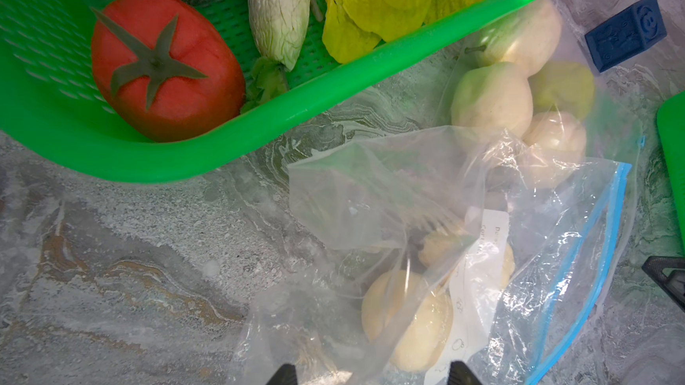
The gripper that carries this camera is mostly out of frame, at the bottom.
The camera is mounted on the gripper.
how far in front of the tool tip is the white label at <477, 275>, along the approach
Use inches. 4.0 inches.
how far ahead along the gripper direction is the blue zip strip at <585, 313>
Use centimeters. 19.4 centimeters.
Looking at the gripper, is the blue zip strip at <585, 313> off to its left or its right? Right.
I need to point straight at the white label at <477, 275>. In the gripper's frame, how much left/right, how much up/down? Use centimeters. Right by 7.9 centimeters, down by 3.6 centimeters.
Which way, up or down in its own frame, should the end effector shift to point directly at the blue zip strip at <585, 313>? Down.
